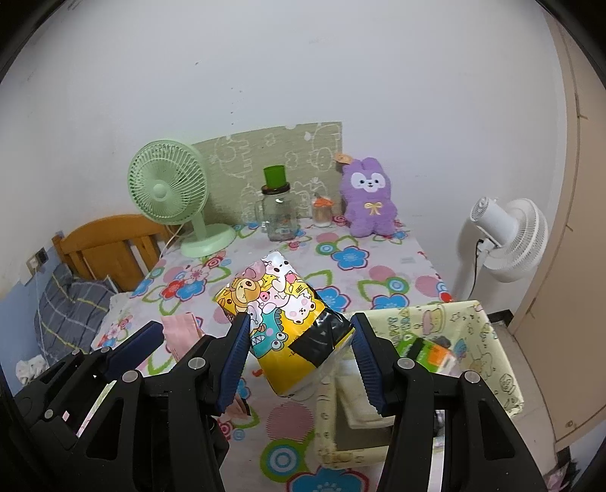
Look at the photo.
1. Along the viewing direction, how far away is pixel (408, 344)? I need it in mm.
It's about 227 mm away.
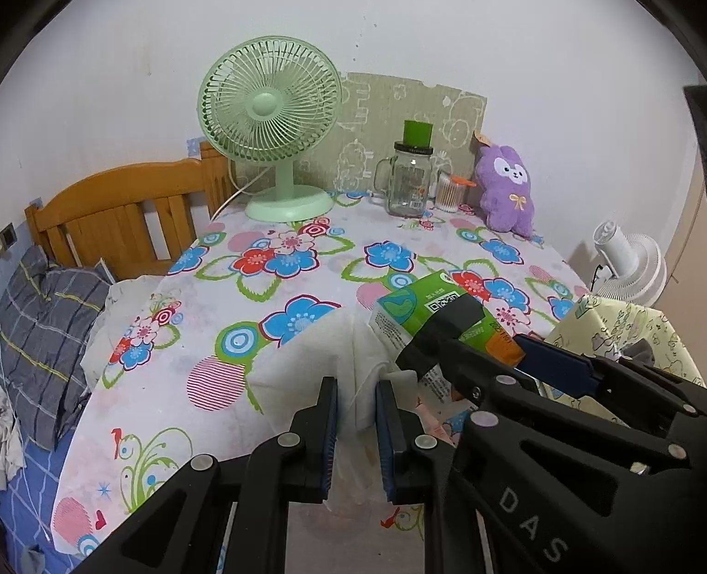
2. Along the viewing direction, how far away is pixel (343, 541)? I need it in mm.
It's about 126 mm away.
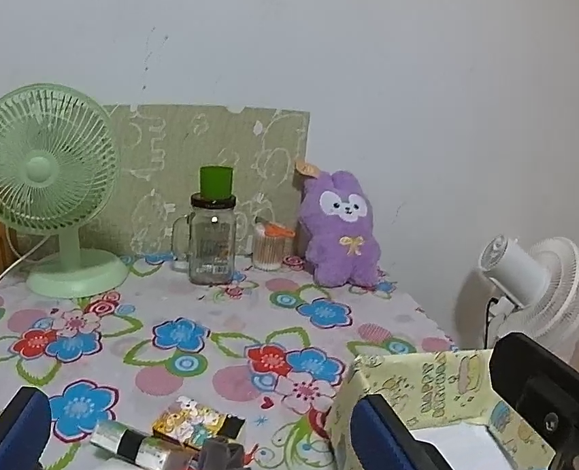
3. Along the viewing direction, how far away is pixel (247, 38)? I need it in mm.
It's about 701 mm away.
